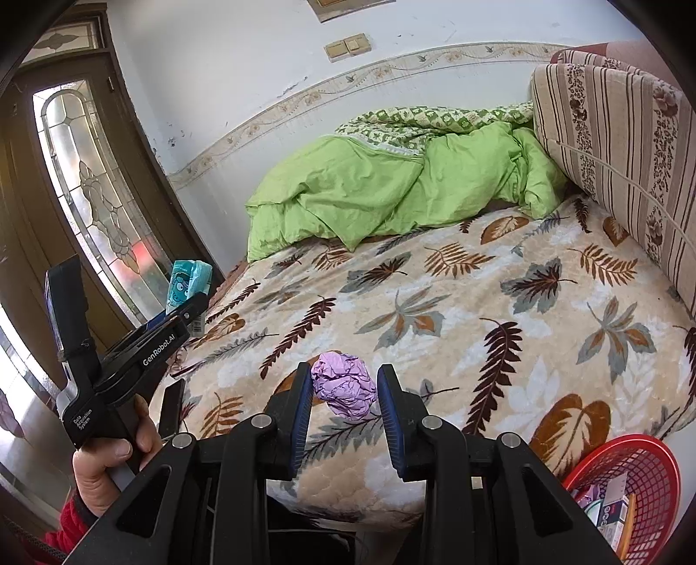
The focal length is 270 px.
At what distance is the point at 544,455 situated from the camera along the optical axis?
19.5 centimetres

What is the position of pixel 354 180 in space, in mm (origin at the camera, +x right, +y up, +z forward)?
(34, 348, 722)

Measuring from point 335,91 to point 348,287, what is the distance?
2.707ft

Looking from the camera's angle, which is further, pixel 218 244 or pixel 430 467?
pixel 218 244

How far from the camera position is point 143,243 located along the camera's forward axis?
930mm

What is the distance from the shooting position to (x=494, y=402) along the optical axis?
271 mm

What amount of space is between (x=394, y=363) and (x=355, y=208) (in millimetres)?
493

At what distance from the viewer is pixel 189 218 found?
1169mm

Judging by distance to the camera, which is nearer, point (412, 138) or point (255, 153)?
point (412, 138)

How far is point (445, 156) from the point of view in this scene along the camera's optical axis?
2.221 ft

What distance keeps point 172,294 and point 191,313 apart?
40mm

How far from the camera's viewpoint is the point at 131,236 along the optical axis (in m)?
0.869

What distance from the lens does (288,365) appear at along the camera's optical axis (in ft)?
1.557

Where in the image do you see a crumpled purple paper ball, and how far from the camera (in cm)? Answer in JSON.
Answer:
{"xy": [346, 387], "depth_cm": 12.0}

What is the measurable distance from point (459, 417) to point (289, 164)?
0.919m

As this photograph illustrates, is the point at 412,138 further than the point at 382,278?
Yes

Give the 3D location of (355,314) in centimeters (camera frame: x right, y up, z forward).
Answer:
(2.5, -2.8, 53.4)

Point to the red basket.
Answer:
(627, 474)

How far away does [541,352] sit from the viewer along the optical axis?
28.9 centimetres
